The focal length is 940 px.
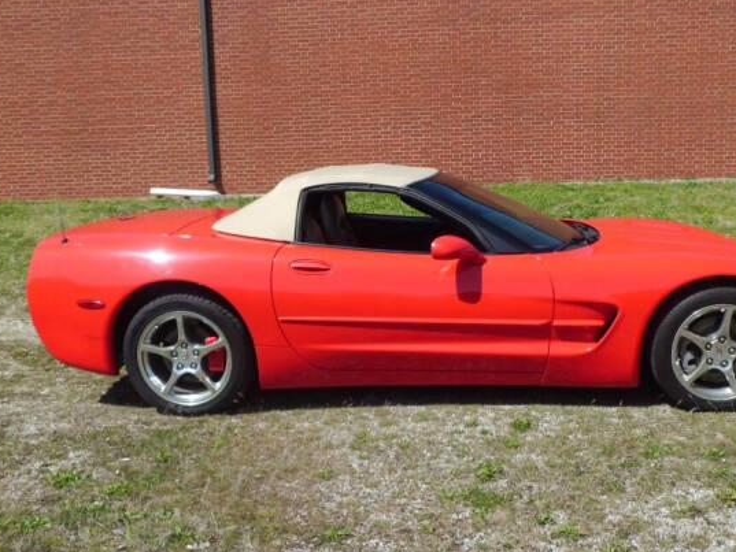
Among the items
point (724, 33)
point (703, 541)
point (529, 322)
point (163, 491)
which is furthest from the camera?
point (724, 33)

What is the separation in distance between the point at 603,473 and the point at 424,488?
0.76m

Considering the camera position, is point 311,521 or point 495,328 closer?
point 311,521

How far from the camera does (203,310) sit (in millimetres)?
4845

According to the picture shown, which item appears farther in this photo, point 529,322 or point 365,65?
point 365,65

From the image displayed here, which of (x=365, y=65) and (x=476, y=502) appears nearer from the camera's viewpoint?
(x=476, y=502)

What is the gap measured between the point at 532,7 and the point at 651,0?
1662 millimetres

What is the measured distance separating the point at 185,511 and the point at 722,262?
2.83 meters

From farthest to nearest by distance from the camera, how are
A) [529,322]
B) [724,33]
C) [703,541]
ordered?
1. [724,33]
2. [529,322]
3. [703,541]

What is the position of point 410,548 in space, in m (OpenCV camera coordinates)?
(0.15, 0.97, 3.31)

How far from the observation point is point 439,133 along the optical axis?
44.9 ft

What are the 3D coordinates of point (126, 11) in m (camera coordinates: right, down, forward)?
(-3.43, -3.77, 13.76)

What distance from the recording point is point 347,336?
477 cm

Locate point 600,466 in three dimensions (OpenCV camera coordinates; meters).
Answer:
(1.00, 0.82, 3.97)

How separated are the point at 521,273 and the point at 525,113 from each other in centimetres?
928

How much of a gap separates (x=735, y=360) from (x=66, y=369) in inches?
158

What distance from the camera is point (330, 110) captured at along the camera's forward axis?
13.7 m

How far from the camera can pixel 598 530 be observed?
11.1ft

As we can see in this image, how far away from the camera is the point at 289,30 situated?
44.7ft

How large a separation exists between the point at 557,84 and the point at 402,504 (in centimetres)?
1071

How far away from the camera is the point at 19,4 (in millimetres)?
13854

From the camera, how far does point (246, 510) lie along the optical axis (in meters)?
3.69

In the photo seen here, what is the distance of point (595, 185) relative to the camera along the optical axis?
13121mm
